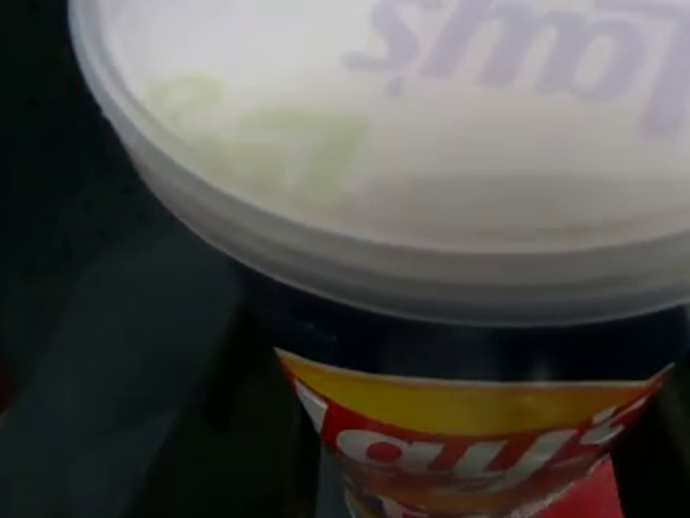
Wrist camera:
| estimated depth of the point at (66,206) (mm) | 445 |
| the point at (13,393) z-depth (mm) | 383 |
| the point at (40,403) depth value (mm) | 375 |
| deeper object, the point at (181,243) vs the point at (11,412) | point at (181,243) |
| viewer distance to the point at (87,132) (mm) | 429 |
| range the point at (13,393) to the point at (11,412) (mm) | 13 |
